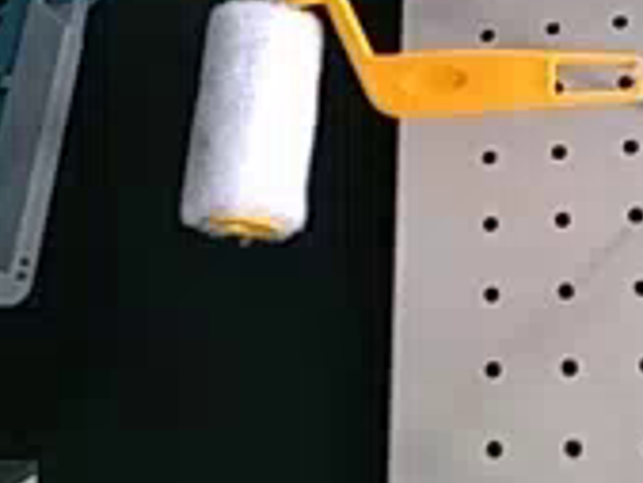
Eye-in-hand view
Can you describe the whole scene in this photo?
A small paint roller with a fuzzy white cover and an orange-yellow handle lies across a dark area and a pale panel dotted with round holes. Part of a translucent plastic object shows at the upper left edge. The background between them is nearly black.
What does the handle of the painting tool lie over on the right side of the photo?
The handle lies over a pale panel with rows of holes.
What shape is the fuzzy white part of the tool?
A cylinder
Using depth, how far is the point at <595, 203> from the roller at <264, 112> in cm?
13.5
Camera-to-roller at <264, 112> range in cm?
28.3
